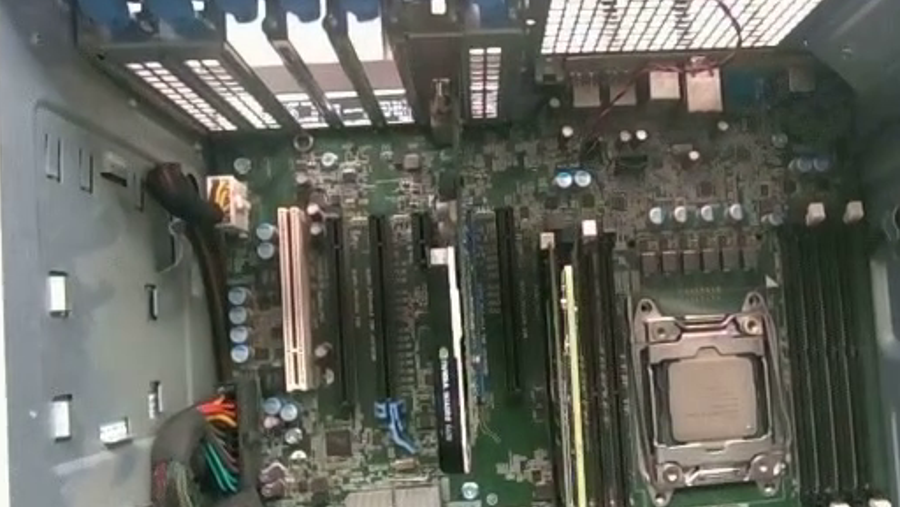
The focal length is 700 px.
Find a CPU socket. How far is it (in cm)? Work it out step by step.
Position in the image: (712, 426)
Endpoints: (705, 315), (715, 482)
Apparent size = √((715 - 705)² + (482 - 315)²) = 167 px
Physical size ≈ 8.3 cm
Distance = focal length · physical size / apparent size = 700 · 8.3 / 167 = 34.8 cm
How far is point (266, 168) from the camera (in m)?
0.340
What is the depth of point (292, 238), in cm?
32.5
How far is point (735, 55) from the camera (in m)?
0.330
